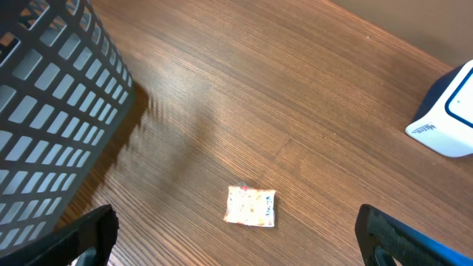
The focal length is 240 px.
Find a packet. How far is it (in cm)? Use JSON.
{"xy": [250, 202], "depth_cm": 34.4}
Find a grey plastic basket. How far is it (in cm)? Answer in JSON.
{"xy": [68, 91], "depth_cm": 25.5}
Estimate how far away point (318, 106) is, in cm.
41.8
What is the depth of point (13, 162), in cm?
22.9
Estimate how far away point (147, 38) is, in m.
0.456
